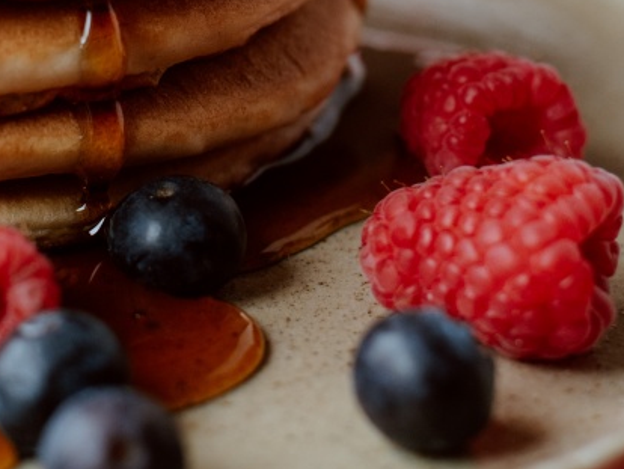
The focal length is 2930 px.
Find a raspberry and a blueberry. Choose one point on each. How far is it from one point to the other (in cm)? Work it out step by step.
Raspberry: pixel (502, 252), depth: about 31.0 cm
Blueberry: pixel (115, 462), depth: about 27.3 cm
Gap across the image: about 4.2 cm
Depth gap = 31.0 - 27.3 = 3.7 cm
Straight-line distance = sqrt(gap across the image^2 + depth gap^2) = sqrt(4.2^2 + 3.7^2) = 5.6 cm
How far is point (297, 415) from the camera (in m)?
0.300
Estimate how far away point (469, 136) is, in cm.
35.1
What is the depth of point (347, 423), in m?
0.298
